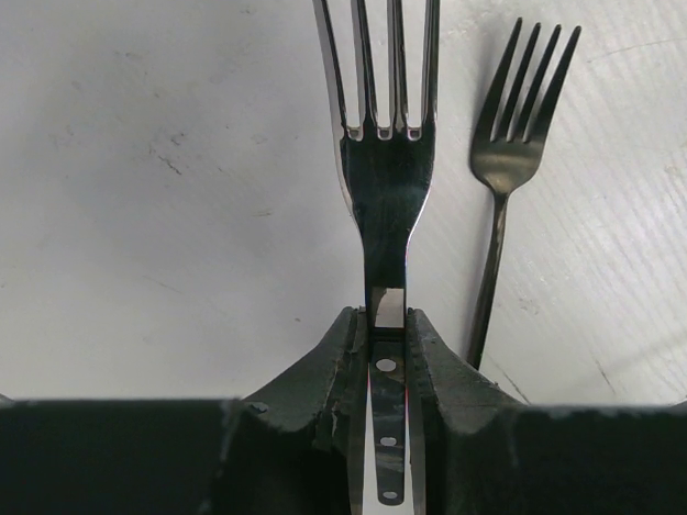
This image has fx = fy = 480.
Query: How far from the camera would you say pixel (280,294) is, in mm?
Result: approx. 214 mm
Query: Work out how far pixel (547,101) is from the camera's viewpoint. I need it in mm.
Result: approx. 159 mm
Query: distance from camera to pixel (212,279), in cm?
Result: approx. 21.1 cm
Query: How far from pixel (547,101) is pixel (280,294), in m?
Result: approx. 0.133 m
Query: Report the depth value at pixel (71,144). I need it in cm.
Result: approx. 18.1 cm
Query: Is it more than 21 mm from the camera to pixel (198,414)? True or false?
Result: true
